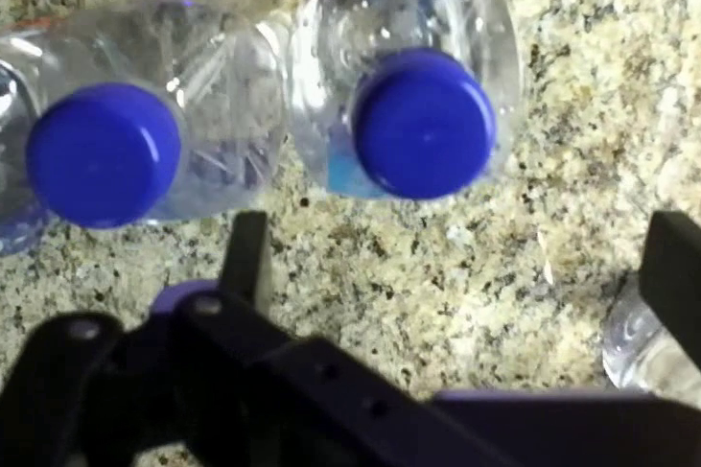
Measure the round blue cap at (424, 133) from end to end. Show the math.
Actual size ~ 3.1 cm
Endpoints: (424, 48), (424, 198)
Size in pixels = 198 - 48 = 150 px
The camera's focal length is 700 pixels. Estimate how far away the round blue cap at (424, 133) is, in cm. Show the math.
Distance = focal length * actual size / size in pixels = 700 * 3.1 / 150 = 14.5 cm
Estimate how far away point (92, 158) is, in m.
0.143
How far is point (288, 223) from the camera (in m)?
0.342
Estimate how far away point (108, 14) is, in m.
0.185
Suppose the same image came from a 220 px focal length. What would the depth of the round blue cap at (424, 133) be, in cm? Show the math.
Distance = focal length * actual size / size in pixels = 220 * 3.1 / 150 = 4.5 cm
